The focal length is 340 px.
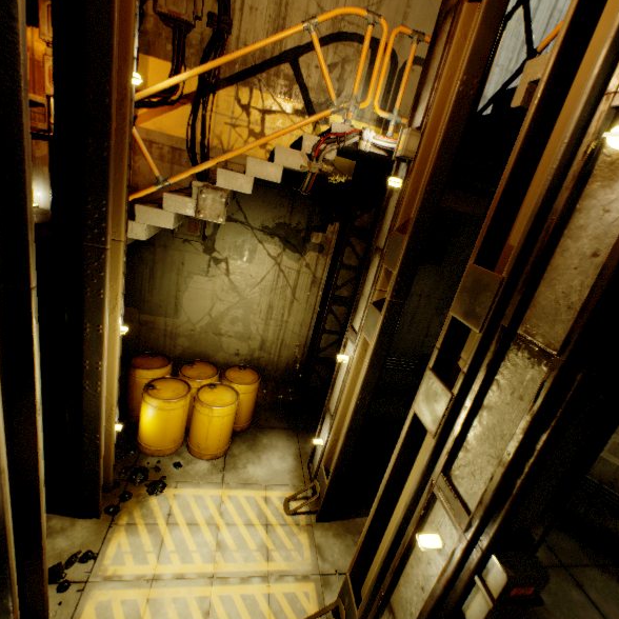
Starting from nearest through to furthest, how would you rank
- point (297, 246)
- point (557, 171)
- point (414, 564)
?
point (557, 171)
point (414, 564)
point (297, 246)

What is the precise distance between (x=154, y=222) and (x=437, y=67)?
4.18m

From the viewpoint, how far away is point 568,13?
7.39 ft

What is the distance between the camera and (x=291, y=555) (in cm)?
505

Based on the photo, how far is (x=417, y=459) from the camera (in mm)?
3437

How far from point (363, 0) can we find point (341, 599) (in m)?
9.12

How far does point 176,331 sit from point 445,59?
6.73 m

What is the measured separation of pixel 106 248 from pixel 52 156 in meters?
1.67

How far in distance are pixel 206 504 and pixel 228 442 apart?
116 centimetres

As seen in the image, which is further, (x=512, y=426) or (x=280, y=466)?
(x=280, y=466)

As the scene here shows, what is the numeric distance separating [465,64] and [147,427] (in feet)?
22.4

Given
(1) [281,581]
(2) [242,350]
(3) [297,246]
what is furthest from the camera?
(2) [242,350]

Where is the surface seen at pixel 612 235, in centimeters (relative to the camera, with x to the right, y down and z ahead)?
(169, -42, 184)

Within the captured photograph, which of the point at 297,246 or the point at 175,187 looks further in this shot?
the point at 297,246

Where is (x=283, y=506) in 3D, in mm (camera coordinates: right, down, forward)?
(-431, 3350, 5753)

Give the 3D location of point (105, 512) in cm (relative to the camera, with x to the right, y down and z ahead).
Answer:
(-299, 298, 506)

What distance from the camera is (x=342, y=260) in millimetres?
6927

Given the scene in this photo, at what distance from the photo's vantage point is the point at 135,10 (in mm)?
3290

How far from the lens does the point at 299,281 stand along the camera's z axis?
24.7ft

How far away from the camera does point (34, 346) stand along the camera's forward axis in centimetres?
255

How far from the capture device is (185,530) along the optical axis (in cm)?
507

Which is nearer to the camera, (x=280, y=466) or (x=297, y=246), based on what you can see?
(x=280, y=466)

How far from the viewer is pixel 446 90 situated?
153 inches
